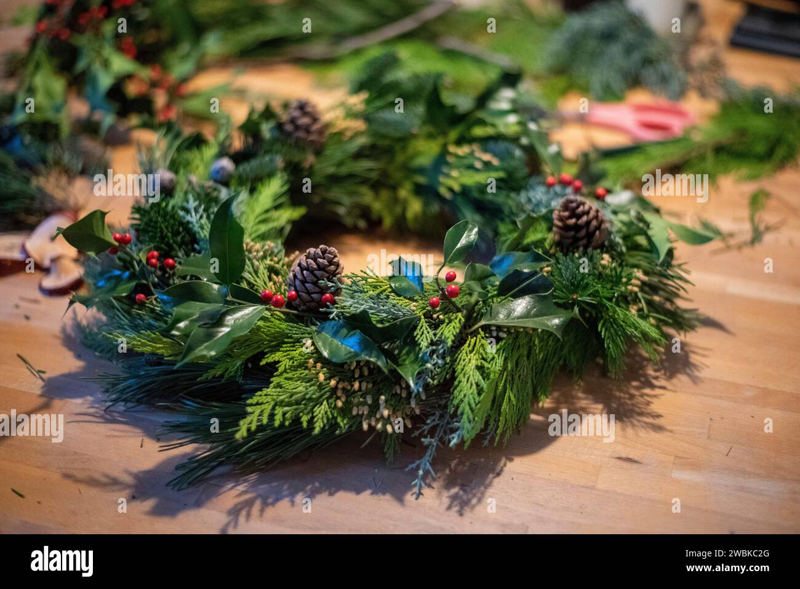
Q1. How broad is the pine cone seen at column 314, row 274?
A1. Approx. 3.1 centimetres

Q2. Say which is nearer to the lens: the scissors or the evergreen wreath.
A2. The evergreen wreath

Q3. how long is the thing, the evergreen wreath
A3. Approx. 37.4 centimetres

